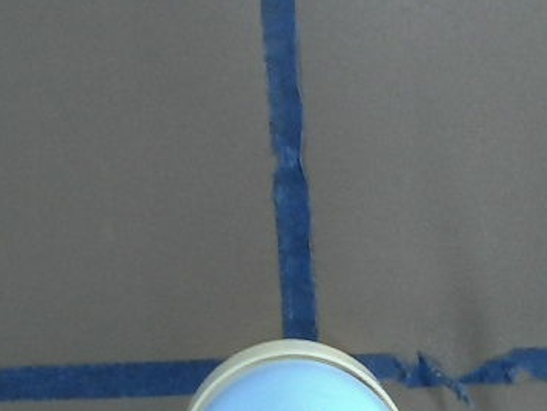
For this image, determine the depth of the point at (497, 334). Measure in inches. 8.3 inches
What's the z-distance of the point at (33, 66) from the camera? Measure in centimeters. 21.0 centimeters
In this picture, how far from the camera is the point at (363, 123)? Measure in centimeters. 21.1 centimeters
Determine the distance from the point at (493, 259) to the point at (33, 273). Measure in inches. 5.3 inches
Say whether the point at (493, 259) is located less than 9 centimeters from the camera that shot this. No
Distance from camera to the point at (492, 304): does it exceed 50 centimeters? No
